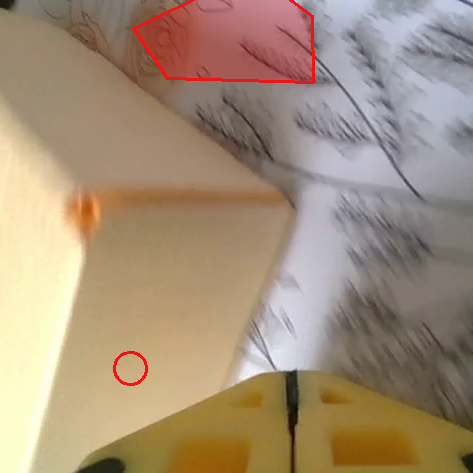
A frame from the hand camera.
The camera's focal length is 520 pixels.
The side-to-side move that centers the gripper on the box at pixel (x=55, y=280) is 3.4 centimeters to the left.
